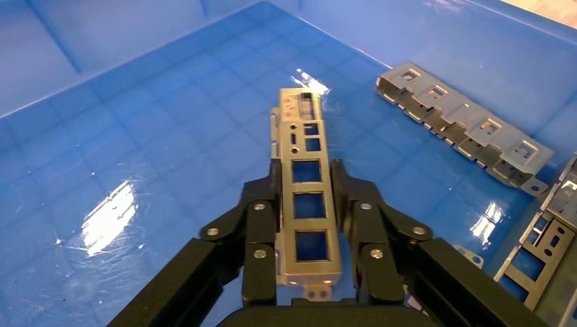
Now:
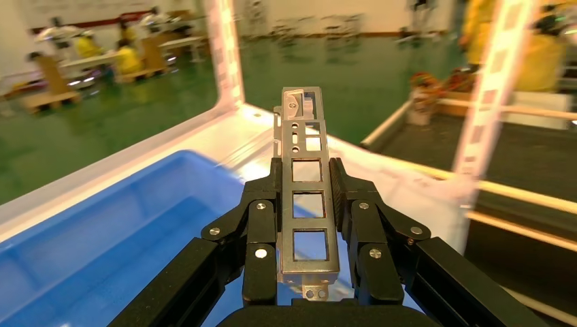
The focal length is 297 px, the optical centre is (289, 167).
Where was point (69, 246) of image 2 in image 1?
[111, 29]
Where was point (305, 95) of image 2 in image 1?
moved
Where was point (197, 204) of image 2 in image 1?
[275, 16]
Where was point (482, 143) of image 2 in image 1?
out of view
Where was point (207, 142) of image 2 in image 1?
out of view
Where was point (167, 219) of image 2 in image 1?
[235, 29]
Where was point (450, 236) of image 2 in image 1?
out of view
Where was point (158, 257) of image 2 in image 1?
[221, 67]
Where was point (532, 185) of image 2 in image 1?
out of view
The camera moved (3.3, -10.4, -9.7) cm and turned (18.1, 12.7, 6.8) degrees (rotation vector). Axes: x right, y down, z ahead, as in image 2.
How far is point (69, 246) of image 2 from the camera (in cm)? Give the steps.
In image 1: (111, 29)
Lens distortion: small
Corrected for the turn = (111, 29) rotated by (-18.1, -12.7, -6.8) degrees = (16, 145)
Parallax in y = 145 - 246 = -101 px
Pixels from centre = 145 - 167 = -22 px
Depth = (focal length * move down - pixels from centre * move ahead) / parallax = (297 * (-10.4) - (-22) * (-9.7)) / (-101) = (-3088.8 - 213.4) / (-101) = -3302.2 / (-101) = 32.7 cm
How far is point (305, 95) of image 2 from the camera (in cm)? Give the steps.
In image 1: it moved, so can't triangulate
Depth ≈ 20.3 cm
